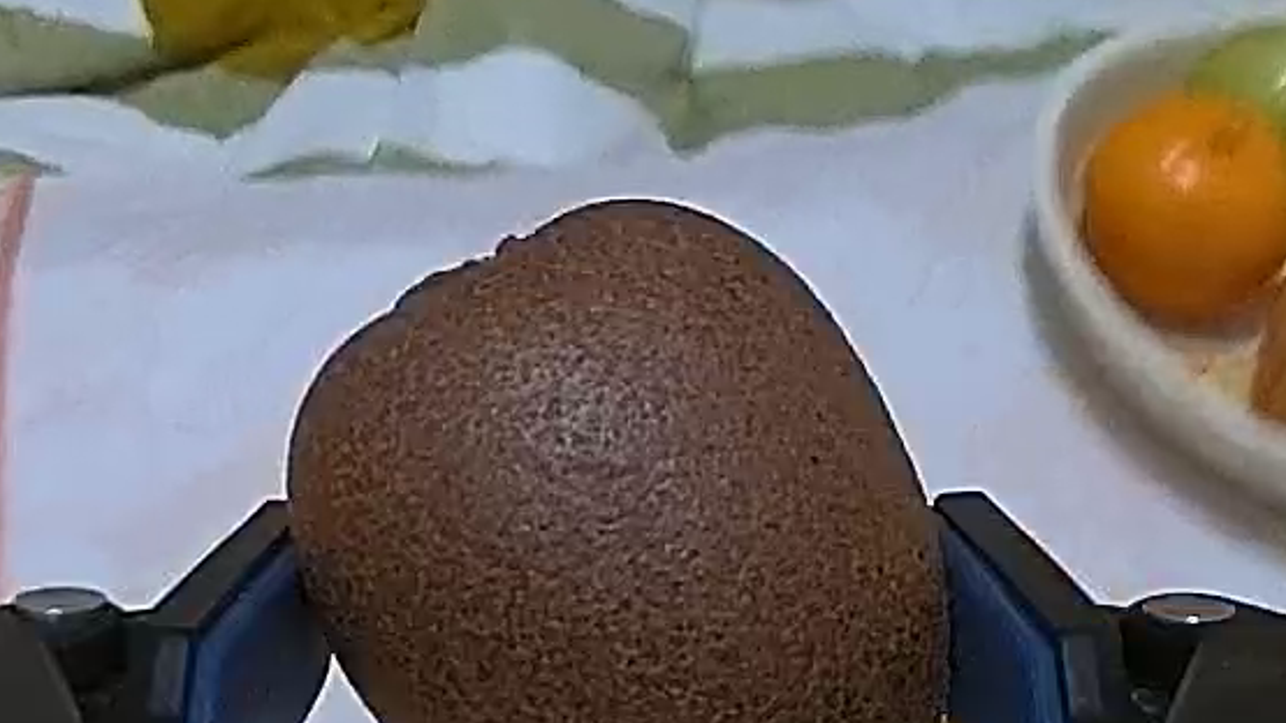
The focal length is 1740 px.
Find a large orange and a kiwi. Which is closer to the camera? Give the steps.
Large orange: at (1187, 195), depth ~ 42.2 cm
Kiwi: at (608, 499), depth ~ 12.7 cm
Compare the depths: 12.7 < 42.2
Answer: kiwi
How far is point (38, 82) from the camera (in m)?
0.780
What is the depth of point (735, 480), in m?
0.128
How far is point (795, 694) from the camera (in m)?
0.125
